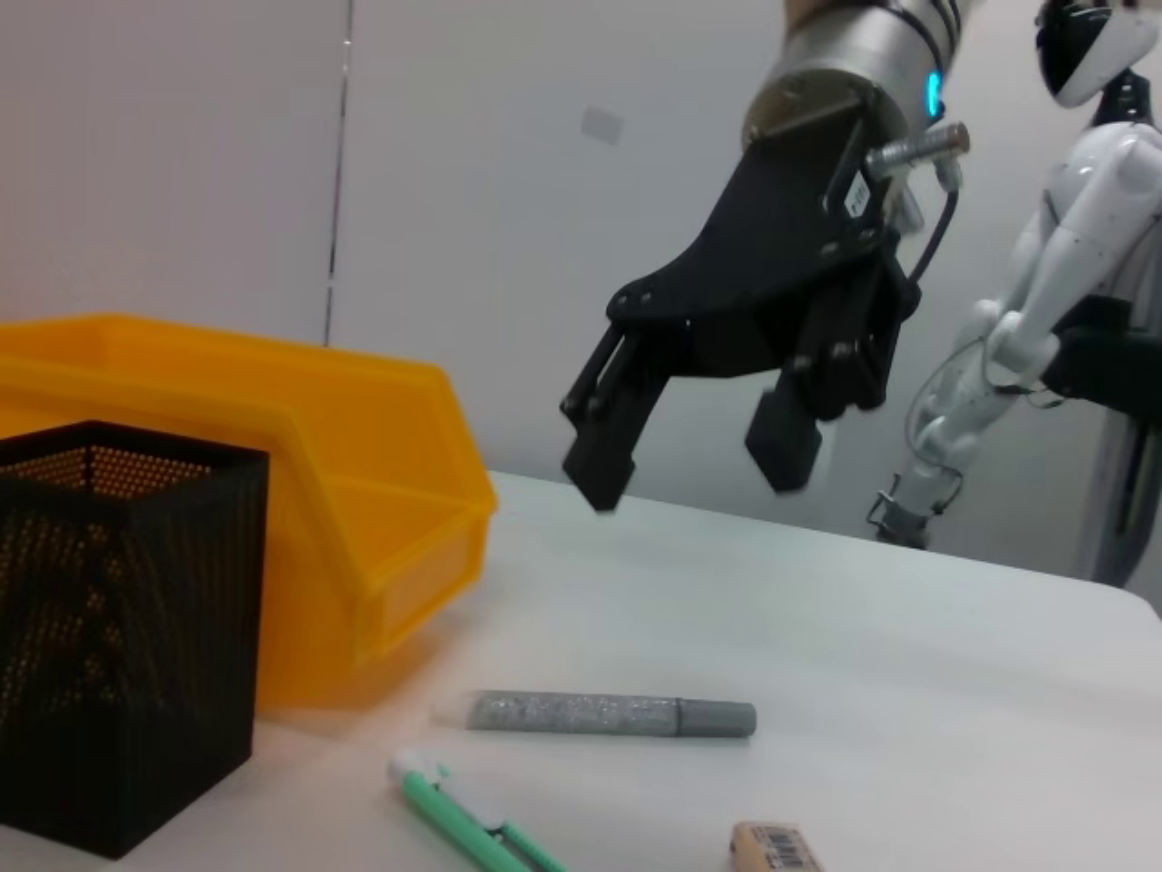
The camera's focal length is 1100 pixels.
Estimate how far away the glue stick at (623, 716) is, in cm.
44.1
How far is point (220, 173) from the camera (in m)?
0.83
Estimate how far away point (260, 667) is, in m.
0.42
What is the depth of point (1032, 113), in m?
2.32
